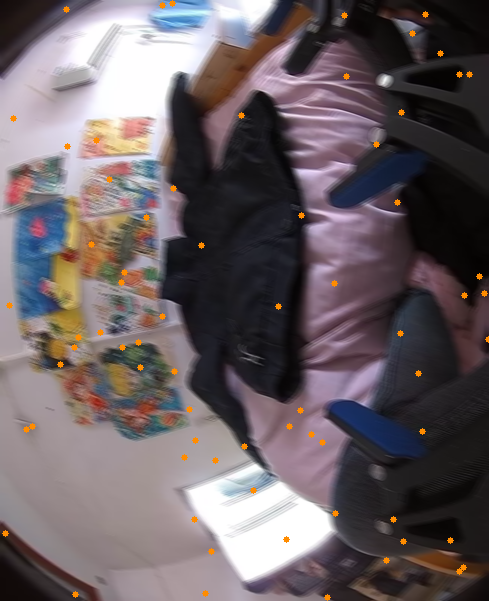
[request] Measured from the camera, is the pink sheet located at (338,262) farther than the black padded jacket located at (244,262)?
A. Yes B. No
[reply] B. No
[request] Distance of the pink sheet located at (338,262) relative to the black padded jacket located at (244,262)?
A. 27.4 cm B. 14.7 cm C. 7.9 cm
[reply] B. 14.7 cm
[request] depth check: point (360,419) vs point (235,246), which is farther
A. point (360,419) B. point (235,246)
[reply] B. point (235,246)
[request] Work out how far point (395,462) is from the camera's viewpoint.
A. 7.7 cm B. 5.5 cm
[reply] B. 5.5 cm
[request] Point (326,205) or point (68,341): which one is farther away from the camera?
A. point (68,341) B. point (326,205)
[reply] A. point (68,341)
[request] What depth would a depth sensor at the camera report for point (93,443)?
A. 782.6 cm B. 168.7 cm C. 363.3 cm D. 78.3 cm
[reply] D. 78.3 cm
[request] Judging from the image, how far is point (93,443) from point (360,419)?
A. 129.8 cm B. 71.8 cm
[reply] A. 129.8 cm
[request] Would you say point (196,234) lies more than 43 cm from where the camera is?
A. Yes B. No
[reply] A. Yes
